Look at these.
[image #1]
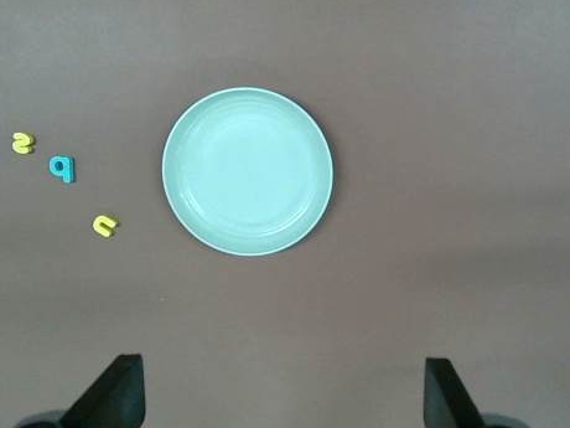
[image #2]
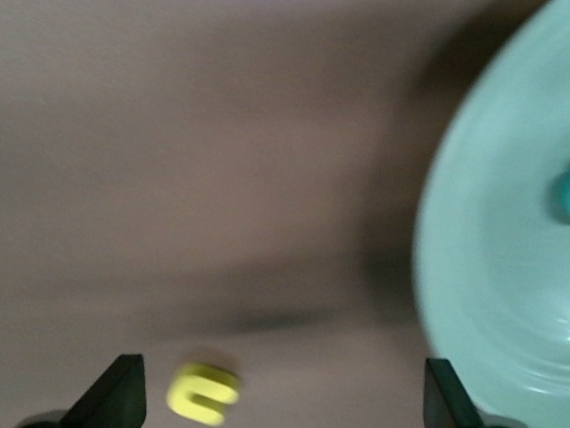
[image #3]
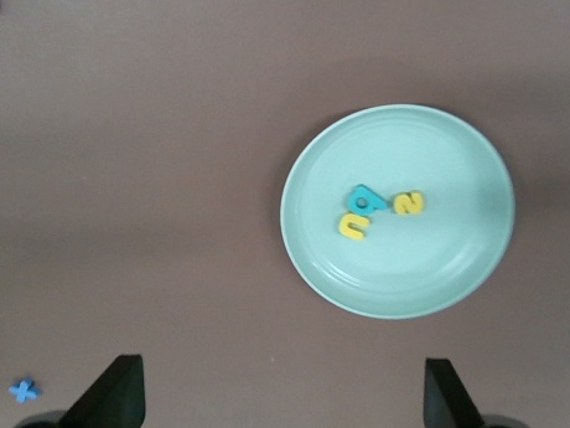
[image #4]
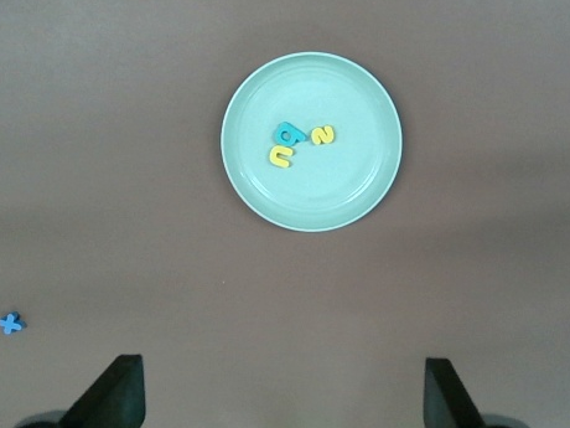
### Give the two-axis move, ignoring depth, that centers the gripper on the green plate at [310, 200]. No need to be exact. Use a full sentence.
In the wrist camera view, aligning the jaws with the green plate at [310, 200] takes a move of 3 millimetres to the right and 6 millimetres up.

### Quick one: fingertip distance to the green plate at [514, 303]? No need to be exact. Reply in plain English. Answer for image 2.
Straight-line range from the fingertips to the green plate at [514, 303]: 92 millimetres.

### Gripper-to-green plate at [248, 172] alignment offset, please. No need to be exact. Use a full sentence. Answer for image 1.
The end effector points straight at the green plate at [248, 172] after shifting 72 millimetres to the left and 38 millimetres up.

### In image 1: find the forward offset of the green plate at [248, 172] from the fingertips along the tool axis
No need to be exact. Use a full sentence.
For the fingertips to be even with the green plate at [248, 172], the arm must advance 421 millimetres.

